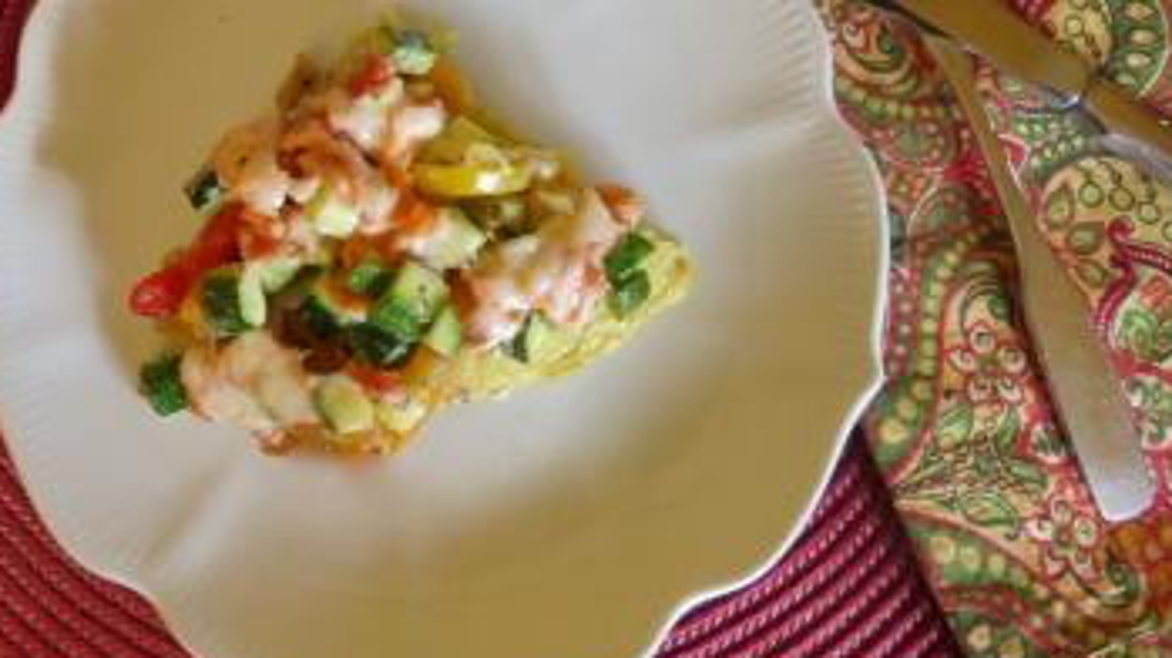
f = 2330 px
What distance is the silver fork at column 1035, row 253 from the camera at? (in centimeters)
55.8 cm, roughly.
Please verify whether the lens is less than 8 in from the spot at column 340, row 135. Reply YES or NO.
NO
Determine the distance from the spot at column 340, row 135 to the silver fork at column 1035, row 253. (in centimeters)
Looks like 17.1 cm.
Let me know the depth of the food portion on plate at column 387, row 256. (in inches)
It's about 20.7 in away.
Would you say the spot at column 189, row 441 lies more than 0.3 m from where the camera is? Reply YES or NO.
YES
